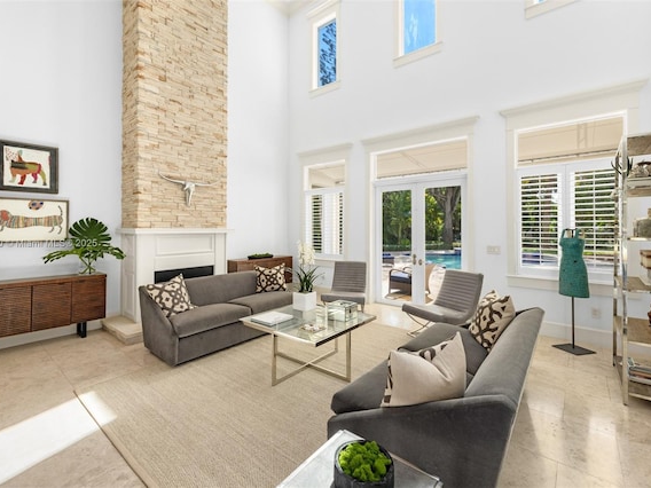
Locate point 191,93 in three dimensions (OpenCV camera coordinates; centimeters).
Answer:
(-232, -262, 538)

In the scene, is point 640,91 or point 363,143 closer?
point 640,91

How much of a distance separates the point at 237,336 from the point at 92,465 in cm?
201

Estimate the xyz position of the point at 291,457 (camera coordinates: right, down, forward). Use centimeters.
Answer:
(-22, 137, 201)

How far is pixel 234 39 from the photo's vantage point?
20.9 feet

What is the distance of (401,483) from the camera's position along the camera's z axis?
4.08 ft

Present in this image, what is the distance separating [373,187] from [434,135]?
1435mm

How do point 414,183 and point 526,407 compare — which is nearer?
point 526,407

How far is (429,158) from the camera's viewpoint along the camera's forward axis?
7282 mm

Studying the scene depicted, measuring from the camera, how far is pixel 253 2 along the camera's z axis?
673 centimetres

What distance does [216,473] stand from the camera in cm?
188

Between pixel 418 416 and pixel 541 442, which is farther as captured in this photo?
pixel 541 442

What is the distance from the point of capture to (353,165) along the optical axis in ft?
20.8

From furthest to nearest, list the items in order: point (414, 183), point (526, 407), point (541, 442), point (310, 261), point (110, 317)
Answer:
point (414, 183)
point (110, 317)
point (310, 261)
point (526, 407)
point (541, 442)

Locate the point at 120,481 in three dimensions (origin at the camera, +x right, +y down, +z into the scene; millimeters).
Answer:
(-1207, 1400, 1816)

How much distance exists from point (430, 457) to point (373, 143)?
214 inches

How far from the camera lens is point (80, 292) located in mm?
4104

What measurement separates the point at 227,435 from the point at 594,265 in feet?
15.5

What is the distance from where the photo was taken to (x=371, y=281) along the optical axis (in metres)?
6.23

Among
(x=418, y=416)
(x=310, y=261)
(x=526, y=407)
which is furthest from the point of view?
(x=310, y=261)

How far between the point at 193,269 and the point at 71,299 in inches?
67.8

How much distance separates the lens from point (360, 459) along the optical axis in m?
1.11

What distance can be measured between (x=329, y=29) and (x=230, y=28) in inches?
85.1
